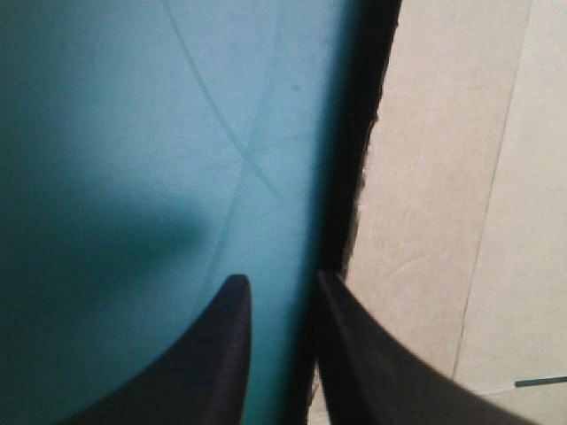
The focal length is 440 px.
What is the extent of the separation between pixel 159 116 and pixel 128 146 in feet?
0.046

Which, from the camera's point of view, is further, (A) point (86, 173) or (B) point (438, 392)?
(A) point (86, 173)

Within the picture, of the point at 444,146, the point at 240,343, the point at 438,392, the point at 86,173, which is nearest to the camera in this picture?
the point at 438,392

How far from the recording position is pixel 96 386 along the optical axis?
0.490 ft

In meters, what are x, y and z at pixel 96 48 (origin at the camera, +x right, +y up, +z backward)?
(-0.057, 0.044, -0.137)

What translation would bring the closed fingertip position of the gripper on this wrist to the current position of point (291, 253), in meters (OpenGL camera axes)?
(0.003, 0.006, -0.057)

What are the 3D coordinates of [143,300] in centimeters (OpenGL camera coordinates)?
(-4.8, -3.8, -15.3)

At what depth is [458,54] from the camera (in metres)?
0.204

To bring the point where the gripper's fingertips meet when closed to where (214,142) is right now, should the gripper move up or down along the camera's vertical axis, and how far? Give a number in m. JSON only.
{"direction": "up", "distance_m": 0.049}

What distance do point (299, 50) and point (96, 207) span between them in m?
0.093

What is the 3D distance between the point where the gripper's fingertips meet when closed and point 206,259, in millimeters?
51

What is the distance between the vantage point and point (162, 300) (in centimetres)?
15.6

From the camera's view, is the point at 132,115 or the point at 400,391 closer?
the point at 400,391

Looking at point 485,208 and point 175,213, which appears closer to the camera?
point 175,213

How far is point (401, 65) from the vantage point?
19.0 centimetres

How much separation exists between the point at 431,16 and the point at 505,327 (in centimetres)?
17.4

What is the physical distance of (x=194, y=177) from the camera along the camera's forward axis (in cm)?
15.6

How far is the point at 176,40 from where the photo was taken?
0.147m

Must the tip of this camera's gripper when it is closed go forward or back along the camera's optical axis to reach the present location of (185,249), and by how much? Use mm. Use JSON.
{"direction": "forward", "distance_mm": 37}

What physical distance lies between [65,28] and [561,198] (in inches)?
10.39

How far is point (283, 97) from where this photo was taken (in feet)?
0.549

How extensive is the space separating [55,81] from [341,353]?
113 mm

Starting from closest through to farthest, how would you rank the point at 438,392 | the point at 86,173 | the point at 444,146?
the point at 438,392
the point at 86,173
the point at 444,146

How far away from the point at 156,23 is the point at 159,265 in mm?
81

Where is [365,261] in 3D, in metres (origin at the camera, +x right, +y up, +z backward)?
(0.038, -0.032, -0.195)

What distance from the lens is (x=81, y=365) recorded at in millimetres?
146

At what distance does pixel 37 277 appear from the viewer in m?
0.137
